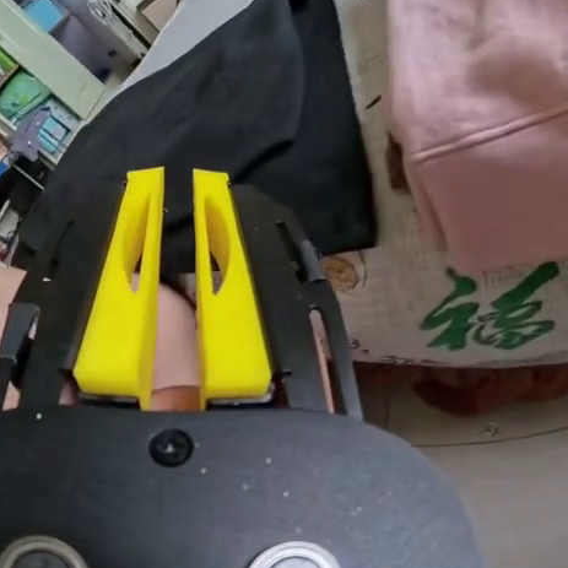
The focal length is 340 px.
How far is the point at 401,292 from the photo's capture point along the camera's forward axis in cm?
24.7

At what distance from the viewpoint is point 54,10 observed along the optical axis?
184.8cm

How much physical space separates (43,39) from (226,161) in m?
2.954

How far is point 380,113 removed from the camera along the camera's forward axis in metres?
0.244

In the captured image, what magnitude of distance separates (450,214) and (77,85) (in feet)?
9.956

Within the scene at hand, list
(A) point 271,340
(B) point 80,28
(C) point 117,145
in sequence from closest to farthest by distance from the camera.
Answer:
(A) point 271,340, (C) point 117,145, (B) point 80,28

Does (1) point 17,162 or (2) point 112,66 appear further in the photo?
(2) point 112,66

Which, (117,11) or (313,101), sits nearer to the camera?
(313,101)

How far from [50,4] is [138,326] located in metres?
3.492

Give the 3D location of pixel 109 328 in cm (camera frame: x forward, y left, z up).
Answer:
(6.6, 3.5, -1.1)

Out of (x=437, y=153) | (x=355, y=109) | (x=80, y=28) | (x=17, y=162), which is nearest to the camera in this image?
(x=437, y=153)

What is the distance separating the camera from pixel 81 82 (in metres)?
2.153

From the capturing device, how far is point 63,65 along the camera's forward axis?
198.1cm

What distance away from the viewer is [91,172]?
44.0cm

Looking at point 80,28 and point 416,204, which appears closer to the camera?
point 416,204

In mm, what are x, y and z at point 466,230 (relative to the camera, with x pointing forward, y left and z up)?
(196, -109, 25)

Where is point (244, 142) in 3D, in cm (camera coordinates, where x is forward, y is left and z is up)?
(27.0, 3.0, 11.6)

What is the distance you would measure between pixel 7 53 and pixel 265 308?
9.627 ft

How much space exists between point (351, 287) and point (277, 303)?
7.07 inches

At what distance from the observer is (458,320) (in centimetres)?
25.1

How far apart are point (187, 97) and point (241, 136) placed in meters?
0.176

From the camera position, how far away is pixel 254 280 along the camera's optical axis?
0.083m

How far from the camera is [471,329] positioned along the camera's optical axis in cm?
25.2
